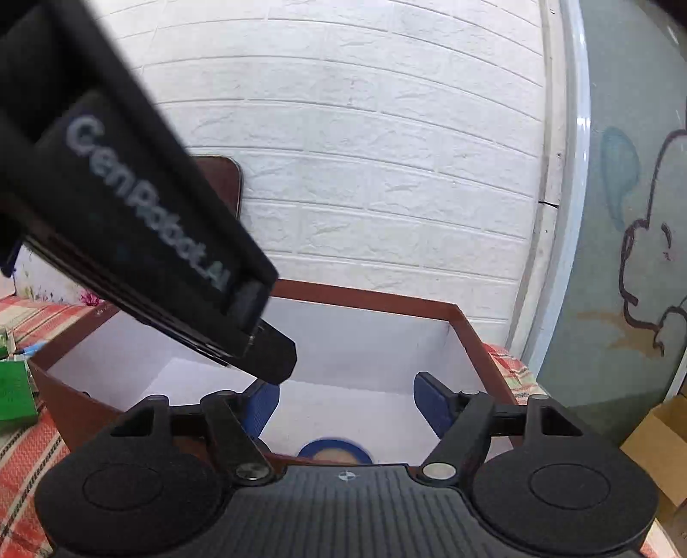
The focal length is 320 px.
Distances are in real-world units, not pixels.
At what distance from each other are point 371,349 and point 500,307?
13.44 inches

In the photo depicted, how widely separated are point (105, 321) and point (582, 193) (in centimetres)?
67.7

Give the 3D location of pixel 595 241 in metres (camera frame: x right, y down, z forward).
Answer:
(0.483, -0.118, 0.478)

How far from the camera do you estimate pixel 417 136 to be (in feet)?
1.388

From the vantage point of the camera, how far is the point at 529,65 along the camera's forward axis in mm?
385

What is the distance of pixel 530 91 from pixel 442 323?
47.2 centimetres

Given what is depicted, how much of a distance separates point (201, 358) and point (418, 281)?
33.8cm

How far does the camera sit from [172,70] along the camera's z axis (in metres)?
0.342

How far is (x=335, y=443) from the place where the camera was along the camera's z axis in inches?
7.52

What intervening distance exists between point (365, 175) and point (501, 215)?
23.6 cm

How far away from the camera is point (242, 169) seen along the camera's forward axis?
413 millimetres

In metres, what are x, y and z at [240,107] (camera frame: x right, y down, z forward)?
(-0.159, -0.282, 0.382)

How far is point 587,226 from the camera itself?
46.7 centimetres

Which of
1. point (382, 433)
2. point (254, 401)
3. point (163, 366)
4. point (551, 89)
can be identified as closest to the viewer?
point (254, 401)

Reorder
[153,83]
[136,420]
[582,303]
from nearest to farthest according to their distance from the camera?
[136,420]
[153,83]
[582,303]

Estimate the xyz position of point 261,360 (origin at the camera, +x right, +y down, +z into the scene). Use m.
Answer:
(-0.026, 0.017, 0.090)

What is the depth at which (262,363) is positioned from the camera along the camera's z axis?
0.090 m

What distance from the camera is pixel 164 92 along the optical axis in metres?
0.353

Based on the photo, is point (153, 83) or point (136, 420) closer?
point (136, 420)

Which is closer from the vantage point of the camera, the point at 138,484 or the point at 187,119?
the point at 138,484

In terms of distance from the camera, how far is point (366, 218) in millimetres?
457

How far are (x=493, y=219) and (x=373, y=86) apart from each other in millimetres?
284

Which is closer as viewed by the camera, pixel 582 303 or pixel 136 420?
pixel 136 420
